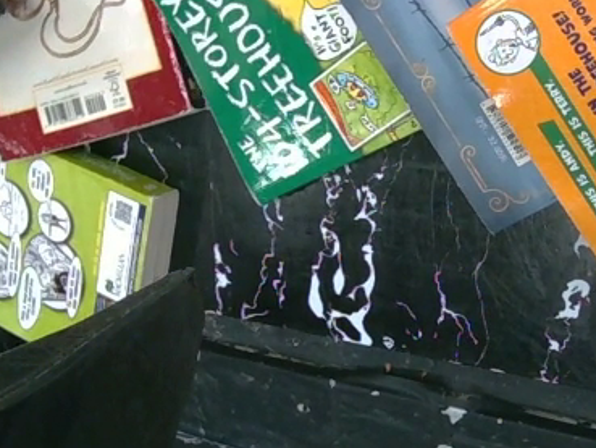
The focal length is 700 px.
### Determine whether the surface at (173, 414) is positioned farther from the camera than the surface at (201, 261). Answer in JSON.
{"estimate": false}

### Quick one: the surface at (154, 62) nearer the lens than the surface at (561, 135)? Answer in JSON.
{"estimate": false}

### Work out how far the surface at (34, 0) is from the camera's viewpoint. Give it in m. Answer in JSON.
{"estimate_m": 0.408}

